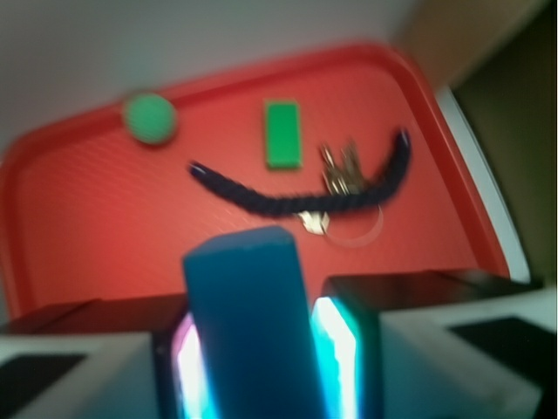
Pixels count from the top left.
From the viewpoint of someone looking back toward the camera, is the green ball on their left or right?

right

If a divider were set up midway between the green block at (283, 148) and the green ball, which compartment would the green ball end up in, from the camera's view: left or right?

left

